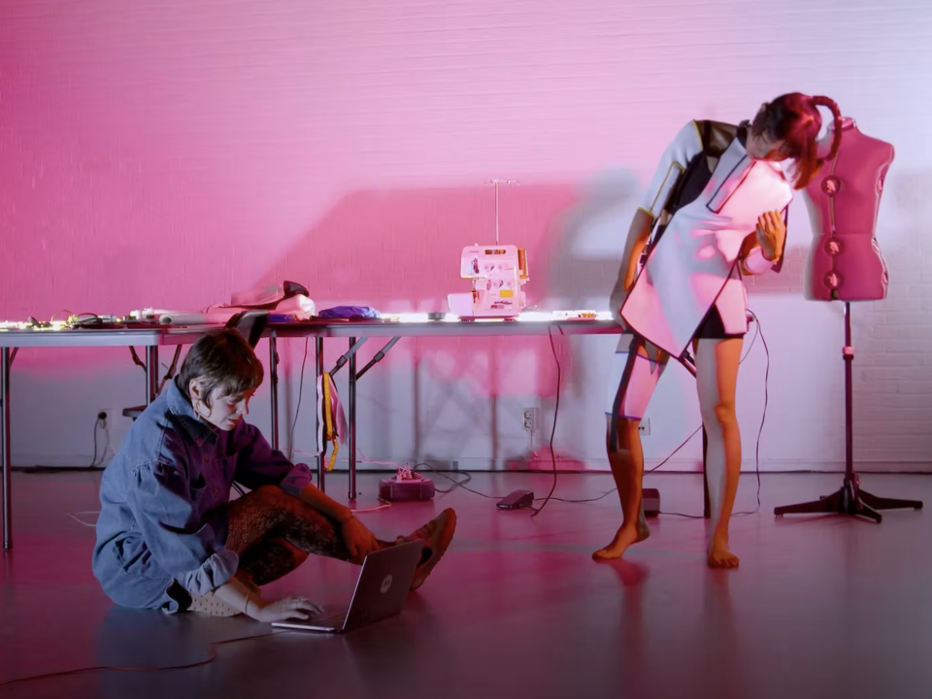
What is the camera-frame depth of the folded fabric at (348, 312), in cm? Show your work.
Edges: (318, 313), (379, 313)
Actual size across the line of sight ≈ 23.6 cm
Apparent size = 379 - 318 = 61 px
Focal length ≈ 1070 px
Distance = focal length × actual size / apparent size = 1070 × 23.6 / 61 = 414.0 cm
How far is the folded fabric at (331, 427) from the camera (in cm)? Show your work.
Edges: (328, 372), (328, 470)
Actual size across the line of sight ≈ 38.6 cm
Apparent size = 470 - 372 = 98 px
Distance = focal length × actual size / apparent size = 1070 × 38.6 / 98 = 421.4 cm
